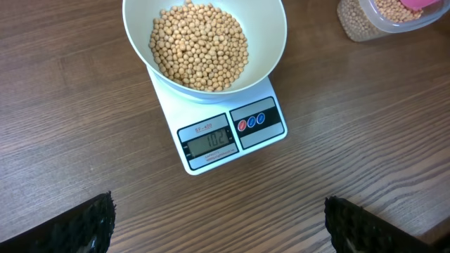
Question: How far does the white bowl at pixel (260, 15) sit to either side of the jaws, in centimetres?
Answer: right 4.2

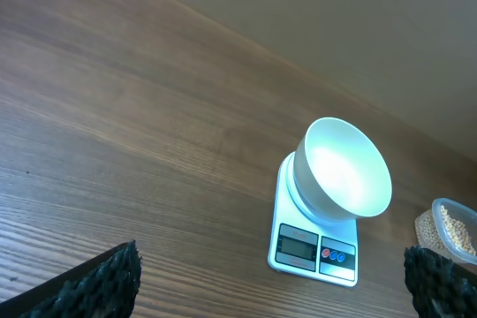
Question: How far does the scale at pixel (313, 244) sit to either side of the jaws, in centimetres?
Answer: right 4.9

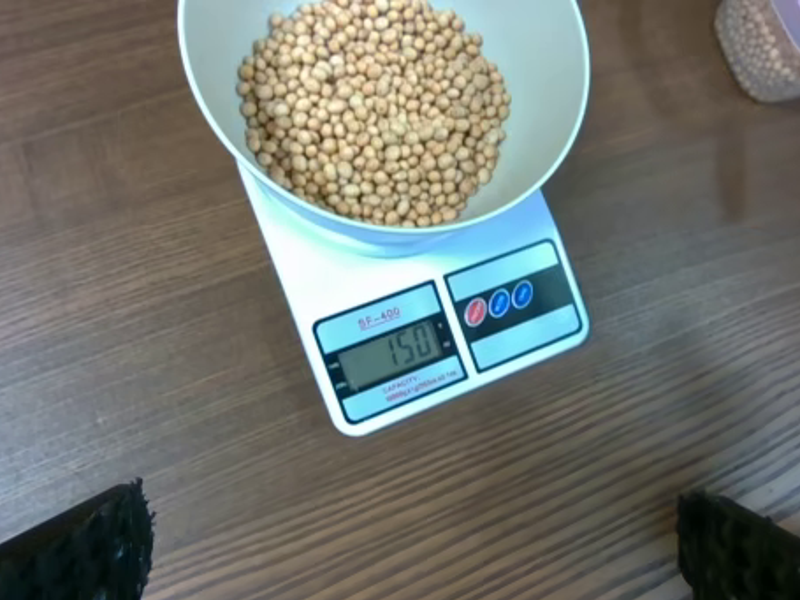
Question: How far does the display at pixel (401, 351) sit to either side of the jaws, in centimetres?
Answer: left 1.4

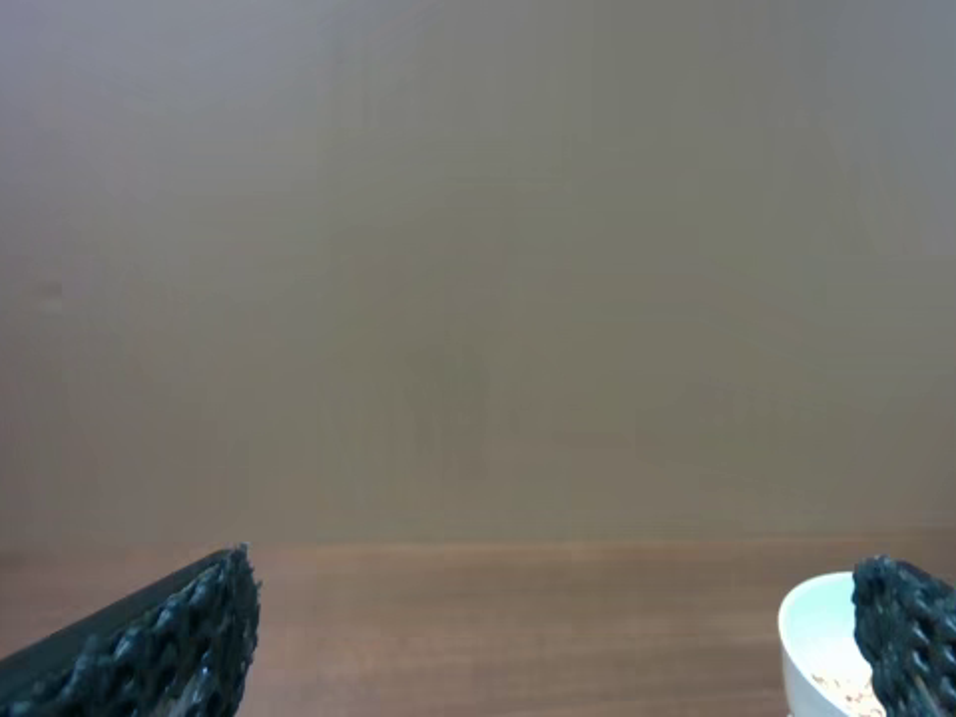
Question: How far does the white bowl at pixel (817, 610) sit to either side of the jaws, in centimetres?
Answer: right 15.3

